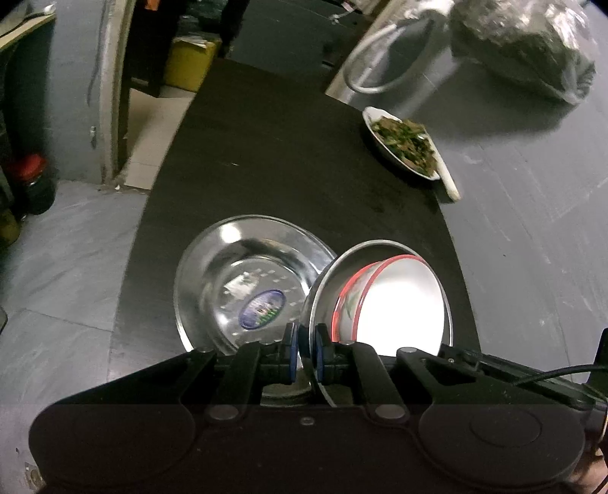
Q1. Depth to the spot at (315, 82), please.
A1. ~104.8 centimeters.

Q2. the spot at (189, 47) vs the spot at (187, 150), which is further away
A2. The spot at (189, 47).

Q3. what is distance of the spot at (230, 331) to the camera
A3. ~21.7 centimeters.

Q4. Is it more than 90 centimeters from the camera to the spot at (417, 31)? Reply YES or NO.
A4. NO.

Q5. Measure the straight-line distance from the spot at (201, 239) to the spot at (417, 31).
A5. ~76.8 centimeters.

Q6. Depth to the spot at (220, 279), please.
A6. ~23.0 centimeters.

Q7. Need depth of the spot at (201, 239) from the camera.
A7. ~21.5 centimeters.

